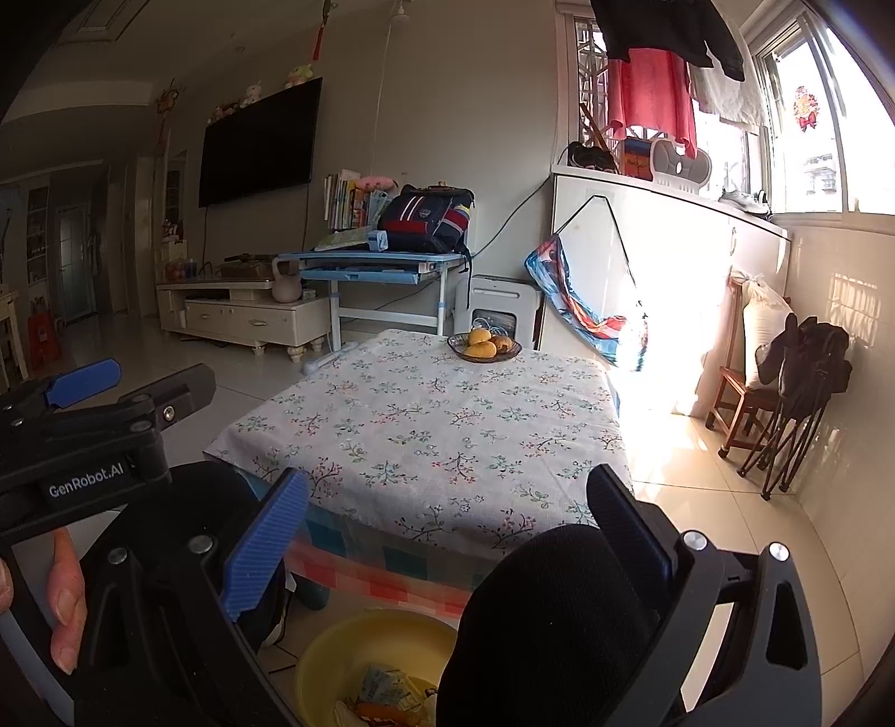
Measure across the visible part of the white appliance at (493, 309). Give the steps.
Real size ≈ 35.2 cm
Edges: (454, 303), (536, 316)
Size in pixels = √((536 − 454)² + (316 − 303)²) = 83 px
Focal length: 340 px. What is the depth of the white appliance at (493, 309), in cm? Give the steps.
Distance from the camera = focal length × real size ÷ size in pixels = 340 × 35.2 ÷ 83 = 144.2 cm
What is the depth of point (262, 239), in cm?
188.2
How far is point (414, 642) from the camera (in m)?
0.347
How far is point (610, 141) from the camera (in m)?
1.326
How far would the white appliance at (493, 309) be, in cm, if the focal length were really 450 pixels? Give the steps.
Distance from the camera = focal length × real size ÷ size in pixels = 450 × 35.2 ÷ 83 = 190.8 cm
